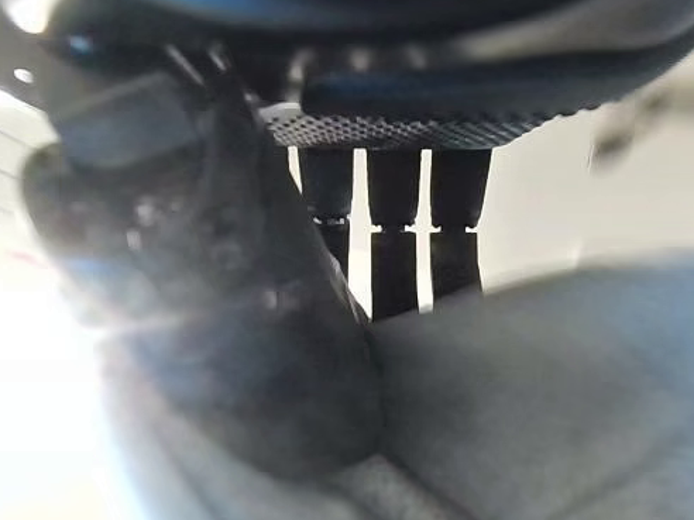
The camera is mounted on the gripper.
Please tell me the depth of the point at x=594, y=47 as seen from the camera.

roughly 6.2 centimetres

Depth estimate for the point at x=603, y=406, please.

roughly 6.7 centimetres

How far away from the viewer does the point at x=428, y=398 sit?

roughly 7.2 centimetres

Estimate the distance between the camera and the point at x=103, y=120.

roughly 5.4 centimetres

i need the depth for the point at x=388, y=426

roughly 7.0 centimetres

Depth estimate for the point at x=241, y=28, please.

roughly 5.5 centimetres

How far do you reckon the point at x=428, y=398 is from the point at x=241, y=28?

roughly 6.2 centimetres

